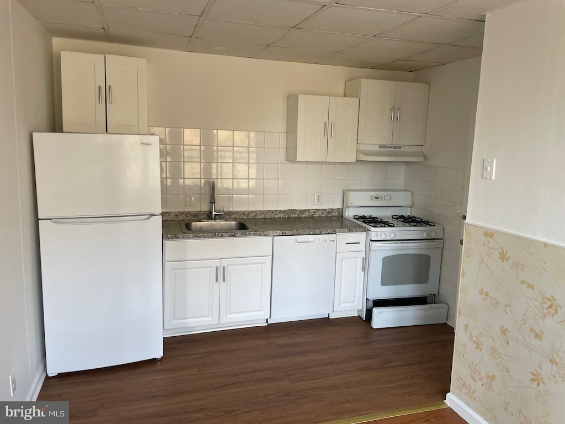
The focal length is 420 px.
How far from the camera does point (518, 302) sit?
7.03ft

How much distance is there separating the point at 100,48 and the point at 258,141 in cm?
150

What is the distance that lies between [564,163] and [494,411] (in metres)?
1.37

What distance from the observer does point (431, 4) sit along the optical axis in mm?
2199

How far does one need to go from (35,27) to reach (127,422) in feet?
8.21

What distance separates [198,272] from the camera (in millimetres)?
3334

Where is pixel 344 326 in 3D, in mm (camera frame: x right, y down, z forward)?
(545, 1005, 3707)

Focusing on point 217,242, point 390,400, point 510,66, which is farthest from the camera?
point 217,242

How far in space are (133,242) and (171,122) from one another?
1297mm

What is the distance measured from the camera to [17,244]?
7.59 feet

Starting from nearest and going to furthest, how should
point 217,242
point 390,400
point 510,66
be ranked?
point 510,66 → point 390,400 → point 217,242

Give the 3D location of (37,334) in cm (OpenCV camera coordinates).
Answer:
(-156, 78, 268)

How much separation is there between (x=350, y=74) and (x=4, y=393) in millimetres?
3626

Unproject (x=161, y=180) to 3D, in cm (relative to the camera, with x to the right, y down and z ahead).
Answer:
(-107, -28, 372)

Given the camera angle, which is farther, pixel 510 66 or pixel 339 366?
pixel 339 366

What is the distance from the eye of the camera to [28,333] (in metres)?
2.48

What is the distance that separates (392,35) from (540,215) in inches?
60.8

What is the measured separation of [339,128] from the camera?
12.7 ft

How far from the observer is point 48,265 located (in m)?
2.64

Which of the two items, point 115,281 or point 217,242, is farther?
point 217,242

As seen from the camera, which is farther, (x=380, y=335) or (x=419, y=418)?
(x=380, y=335)

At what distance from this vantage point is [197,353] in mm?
3164

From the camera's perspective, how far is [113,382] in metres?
2.76
